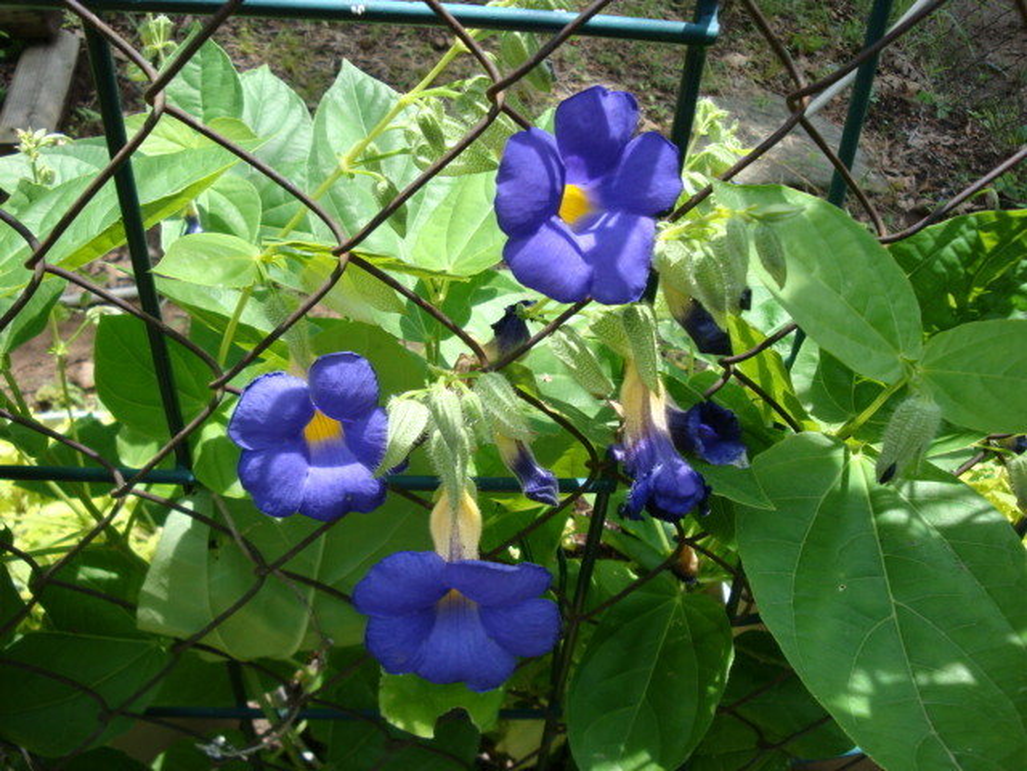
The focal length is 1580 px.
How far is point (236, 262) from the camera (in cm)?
51.8
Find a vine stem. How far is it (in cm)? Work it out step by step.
Pixel: (373, 135)
Opposite edges: (278, 236), (461, 44)
Apparent span = √((461 − 278)² + (236 − 44)²) = 265 px
True span ≈ 9.2 cm
Distance from the camera = focal length × true span ÷ apparent span = 1580 × 9.2 ÷ 265 = 54.9 cm
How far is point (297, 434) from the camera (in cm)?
54.5
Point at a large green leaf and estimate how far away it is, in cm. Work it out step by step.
Pixel: (280, 603)
Opposite edges: (142, 603), (427, 545)
Apparent span = √((427 − 142)² + (603 − 545)²) = 291 px
True span ≈ 11.4 cm
Distance from the camera = focal length × true span ÷ apparent span = 1580 × 11.4 ÷ 291 = 61.9 cm
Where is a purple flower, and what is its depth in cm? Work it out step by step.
Pixel: (586, 199)
Opposite edges: (560, 301), (613, 92)
Apparent span = √((613 − 560)² + (301 − 92)²) = 216 px
True span ≈ 6.7 cm
Distance from the camera = focal length × true span ÷ apparent span = 1580 × 6.7 ÷ 216 = 49.0 cm
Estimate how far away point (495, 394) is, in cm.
52.3
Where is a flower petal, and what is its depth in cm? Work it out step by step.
Pixel: (528, 182)
Opposite edges: (519, 233), (538, 129)
Apparent span = √((538 − 519)² + (233 − 129)²) = 106 px
True span ≈ 3.2 cm
Distance from the camera = focal length × true span ÷ apparent span = 1580 × 3.2 ÷ 106 = 47.7 cm
